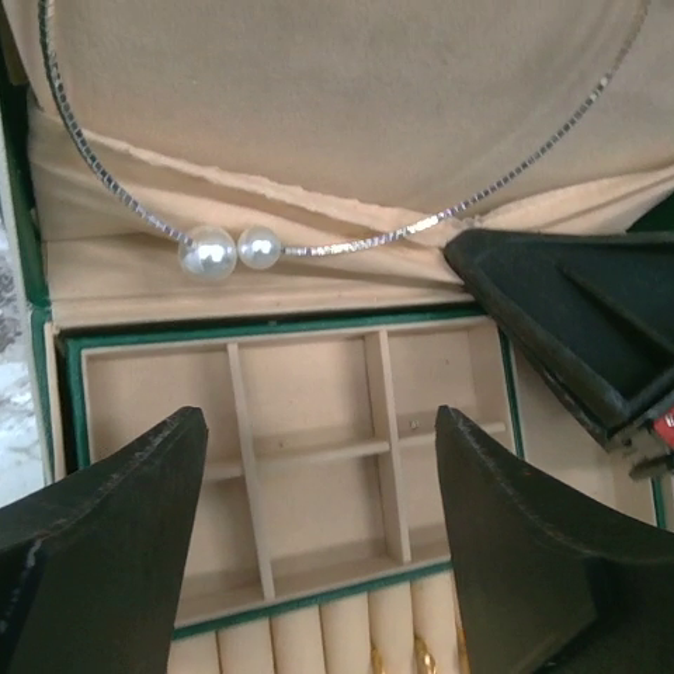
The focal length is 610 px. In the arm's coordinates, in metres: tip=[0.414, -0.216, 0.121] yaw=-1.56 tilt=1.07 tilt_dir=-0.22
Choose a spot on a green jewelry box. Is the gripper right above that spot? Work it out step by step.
Green jewelry box: at (319, 385)
Spot straight below the gripper: (257, 425)
Gap right in the image ~ 0.021 m
Gap up in the image ~ 0.014 m
Image right, in the arm's axes = (cos(yaw), sin(yaw)) = (cos(-1.56), sin(-1.56)) = (0.011, -1.000)
Image up, in the arm's axes = (-sin(yaw), cos(yaw)) = (1.000, 0.011)
Move = gap right * image right + gap up * image up = 0.021 * (0.011, -1.000) + 0.014 * (1.000, 0.011) = (0.014, -0.021) m
Goal = tip + move = (0.414, -0.216) + (0.014, -0.021) = (0.428, -0.237) m
Length of the move = sqrt(0.014**2 + (-0.021)**2) = 0.025 m
Lined up (within 0.02 m)? 0.025 >= 0.02, so no
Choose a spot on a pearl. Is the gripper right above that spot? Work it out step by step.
Pearl: at (208, 256)
Spot straight below the gripper: (257, 425)
Gap right in the image ~ -0.027 m
Gap up in the image ~ 0.042 m
Image right, in the arm's axes = (cos(yaw), sin(yaw)) = (cos(-1.56), sin(-1.56)) = (0.011, -1.000)
Image up, in the arm's axes = (-sin(yaw), cos(yaw)) = (1.000, 0.011)
Move = gap right * image right + gap up * image up = -0.027 * (0.011, -1.000) + 0.042 * (1.000, 0.011) = (0.042, 0.027) m
Goal = tip + move = (0.414, -0.216) + (0.042, 0.027) = (0.456, -0.189) m
Length of the move = sqrt(0.042**2 + 0.027**2) = 0.050 m
Lined up (within 0.02 m)? 0.050 >= 0.02, so no
